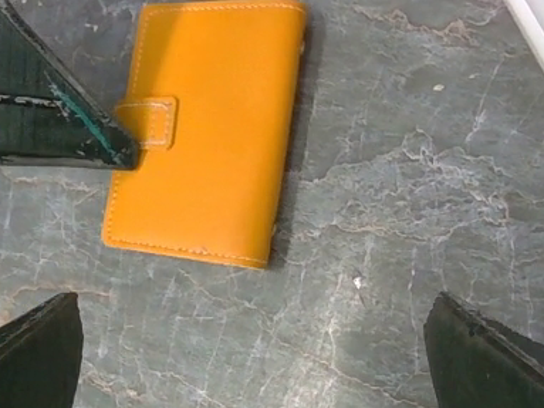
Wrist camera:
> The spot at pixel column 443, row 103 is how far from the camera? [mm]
Approximately 221 millimetres
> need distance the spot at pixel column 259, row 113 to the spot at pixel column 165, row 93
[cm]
Approximately 4.4 centimetres
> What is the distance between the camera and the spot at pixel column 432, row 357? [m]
Approximately 0.142 metres
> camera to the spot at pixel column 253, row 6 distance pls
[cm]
Approximately 24.4 centimetres
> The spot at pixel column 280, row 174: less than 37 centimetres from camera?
Yep
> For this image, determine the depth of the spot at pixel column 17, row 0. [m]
Approximately 0.340 metres
